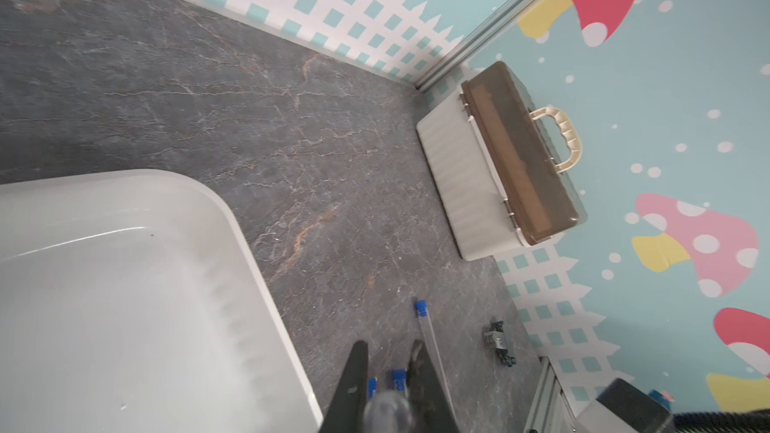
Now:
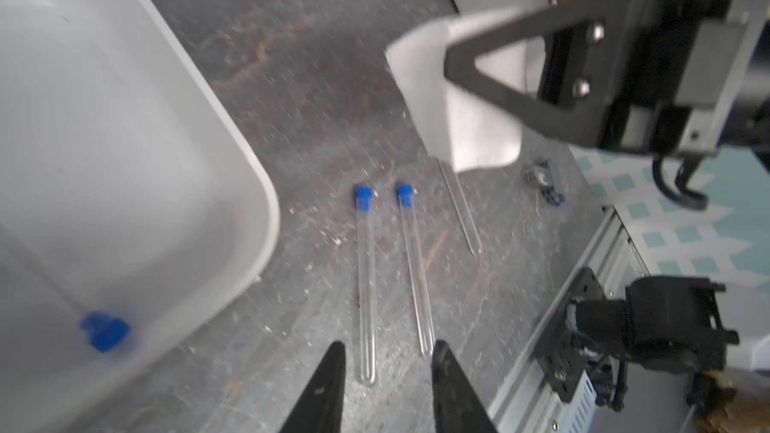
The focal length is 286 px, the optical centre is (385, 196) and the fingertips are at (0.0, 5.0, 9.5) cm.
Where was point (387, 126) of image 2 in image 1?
[386, 304]
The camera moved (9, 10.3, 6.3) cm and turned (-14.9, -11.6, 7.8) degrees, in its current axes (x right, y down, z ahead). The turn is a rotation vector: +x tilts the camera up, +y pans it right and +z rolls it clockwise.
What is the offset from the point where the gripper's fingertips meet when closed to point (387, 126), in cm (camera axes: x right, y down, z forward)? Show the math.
Same point in image 1: (386, 304)
Lens distortion: small, but non-square pixels can throw off triangulation
Depth: about 33.3 cm
Right of the camera: about 0.2 cm
Down from the camera: about -7.7 cm
From the fingertips = (right, down, depth) - fingertips = (0.2, -7.7, 33.3) - (0.0, 5.0, 9.5) = (0.2, -12.7, 23.8) cm
Is that point where the fingertips would close? no
